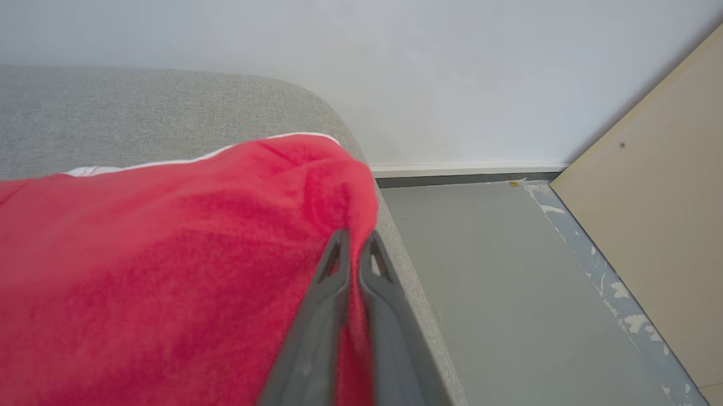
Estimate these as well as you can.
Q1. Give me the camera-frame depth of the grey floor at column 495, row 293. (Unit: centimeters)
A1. Maybe 63.2 cm.

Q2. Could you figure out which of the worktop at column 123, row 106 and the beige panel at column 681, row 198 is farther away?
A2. The beige panel, by depth.

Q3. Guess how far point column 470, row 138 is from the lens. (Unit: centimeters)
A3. 66.3 cm, roughly.

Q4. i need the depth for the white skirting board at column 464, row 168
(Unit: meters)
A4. Approximately 0.757 m.

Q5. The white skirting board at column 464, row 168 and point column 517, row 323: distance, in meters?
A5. Just about 0.378 m.

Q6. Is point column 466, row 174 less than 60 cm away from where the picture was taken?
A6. No

